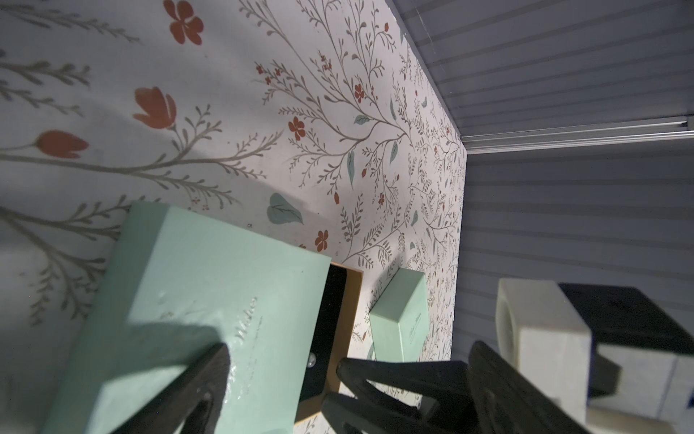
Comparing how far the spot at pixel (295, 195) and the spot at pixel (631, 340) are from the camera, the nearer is the spot at pixel (631, 340).
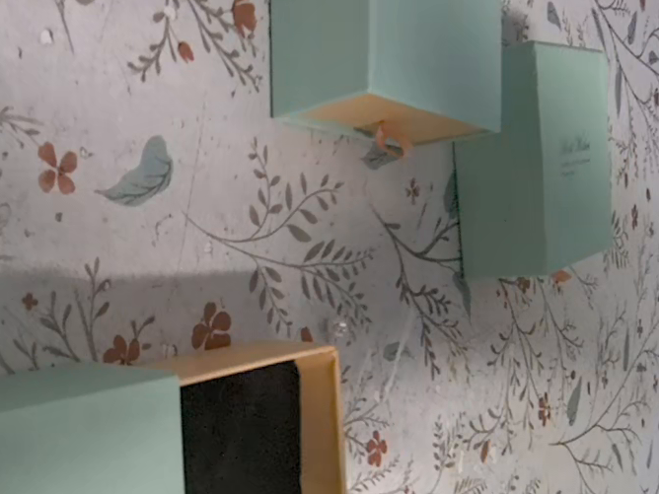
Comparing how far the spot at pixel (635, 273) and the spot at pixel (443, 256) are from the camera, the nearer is the spot at pixel (443, 256).
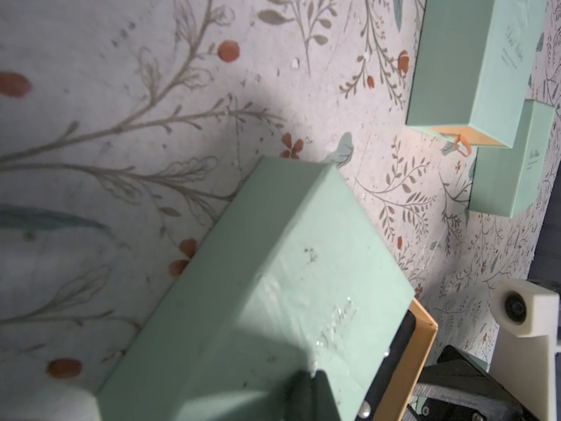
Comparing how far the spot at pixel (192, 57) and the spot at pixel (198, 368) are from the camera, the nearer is the spot at pixel (198, 368).
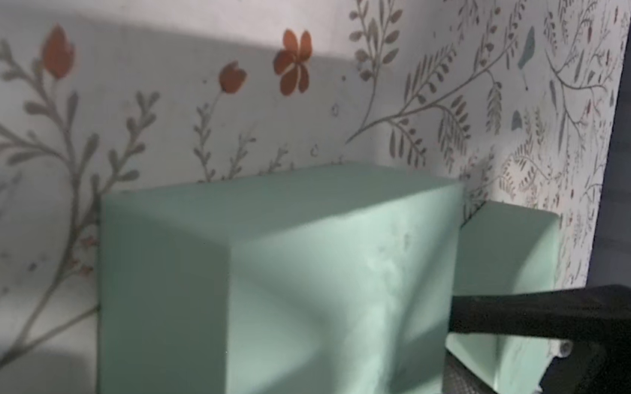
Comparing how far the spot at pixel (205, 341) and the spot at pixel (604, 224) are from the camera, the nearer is the spot at pixel (205, 341).
